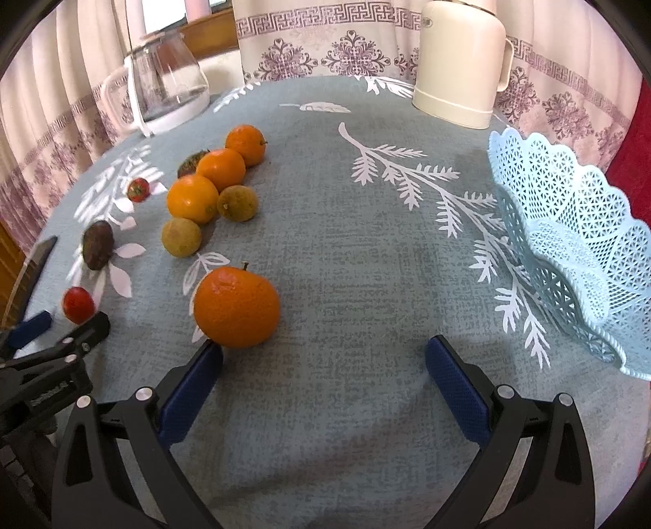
the spot at pixel 165,327 observed depth: 121 millimeters
the spot at pixel 329,411 camera range: 93 millimeters
3D distance between the spot at pixel 484,380 and the spot at pixel 211,286: 111 millimeters
the spot at pixel 237,455 / the spot at pixel 204,186 distance: 160 millimeters
depth of the spot at pixel 484,380: 68 millimeters
additional distance the spot at pixel 204,186 beyond the spot at pixel 199,426: 63 millimeters
the spot at pixel 237,455 depth: 80 millimeters
